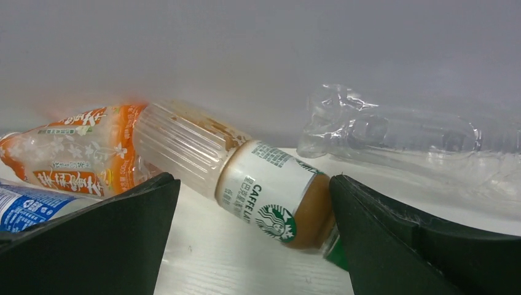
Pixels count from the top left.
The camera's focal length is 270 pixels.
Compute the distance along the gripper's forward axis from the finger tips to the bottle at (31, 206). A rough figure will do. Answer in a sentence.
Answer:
The bottle at (31, 206) is 0.01 m ahead.
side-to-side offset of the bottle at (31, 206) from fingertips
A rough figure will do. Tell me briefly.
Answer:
0.16 m to the left, roughly.
